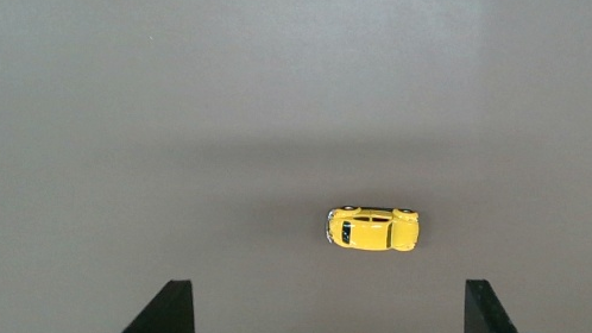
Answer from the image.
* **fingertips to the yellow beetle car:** 368 millimetres
